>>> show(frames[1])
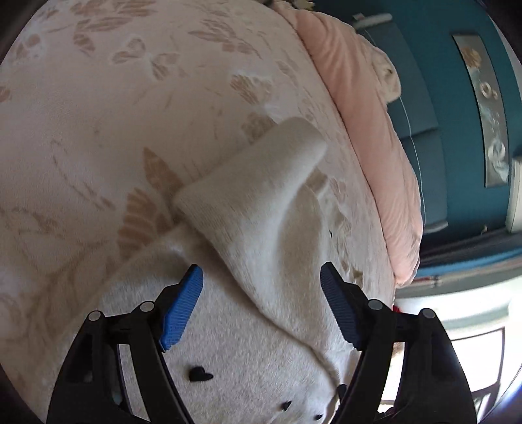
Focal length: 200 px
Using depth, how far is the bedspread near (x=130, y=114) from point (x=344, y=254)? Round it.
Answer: 40 centimeters
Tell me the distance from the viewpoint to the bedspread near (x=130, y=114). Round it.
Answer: 11 centimeters
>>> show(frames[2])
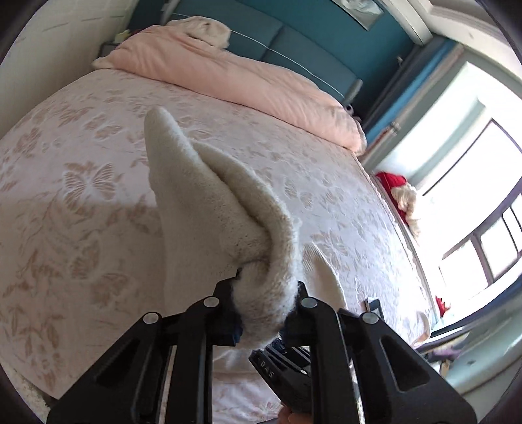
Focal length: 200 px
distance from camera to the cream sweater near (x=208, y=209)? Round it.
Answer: 11 centimeters
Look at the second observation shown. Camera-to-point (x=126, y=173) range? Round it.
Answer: 33 centimeters
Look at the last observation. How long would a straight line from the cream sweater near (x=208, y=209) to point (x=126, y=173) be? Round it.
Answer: 34 centimeters
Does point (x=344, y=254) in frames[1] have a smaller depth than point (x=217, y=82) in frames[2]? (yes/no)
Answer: Yes
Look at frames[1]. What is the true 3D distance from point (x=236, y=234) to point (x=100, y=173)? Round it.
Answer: 10 centimeters
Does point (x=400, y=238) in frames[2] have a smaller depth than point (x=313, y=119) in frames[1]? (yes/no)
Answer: No
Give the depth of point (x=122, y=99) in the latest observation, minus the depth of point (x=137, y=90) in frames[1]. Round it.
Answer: 35 centimeters
